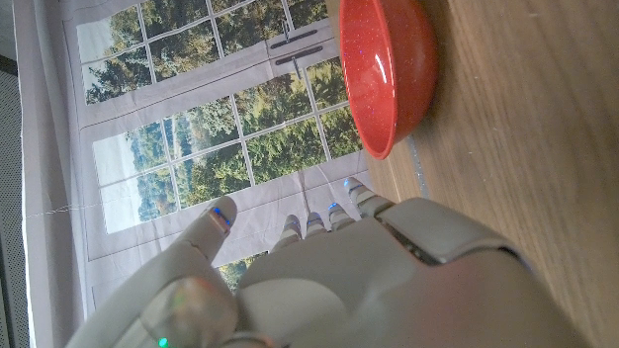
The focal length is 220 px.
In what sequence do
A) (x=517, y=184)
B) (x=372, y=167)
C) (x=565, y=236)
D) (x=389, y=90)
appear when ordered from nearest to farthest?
(x=565, y=236)
(x=517, y=184)
(x=389, y=90)
(x=372, y=167)

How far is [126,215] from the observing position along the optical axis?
1.796ft

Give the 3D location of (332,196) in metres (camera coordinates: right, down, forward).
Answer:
(0.055, 0.049, 0.529)

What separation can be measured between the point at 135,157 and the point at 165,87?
187 mm

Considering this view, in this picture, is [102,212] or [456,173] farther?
[102,212]

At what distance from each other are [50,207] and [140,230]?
234 mm

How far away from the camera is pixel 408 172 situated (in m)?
0.298

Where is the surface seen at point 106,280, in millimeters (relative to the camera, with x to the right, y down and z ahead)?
(-497, 239, 527)

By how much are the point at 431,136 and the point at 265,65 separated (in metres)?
0.475

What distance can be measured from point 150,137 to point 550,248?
2.359ft

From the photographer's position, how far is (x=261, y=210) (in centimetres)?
53.1

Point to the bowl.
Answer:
(390, 65)

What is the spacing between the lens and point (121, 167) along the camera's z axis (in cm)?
56.6

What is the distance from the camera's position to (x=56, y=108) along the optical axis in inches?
23.51

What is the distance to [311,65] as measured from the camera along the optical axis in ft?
1.857

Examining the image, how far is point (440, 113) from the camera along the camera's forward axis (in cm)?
20.3

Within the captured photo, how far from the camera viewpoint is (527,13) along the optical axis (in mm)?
115

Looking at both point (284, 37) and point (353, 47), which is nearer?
point (353, 47)
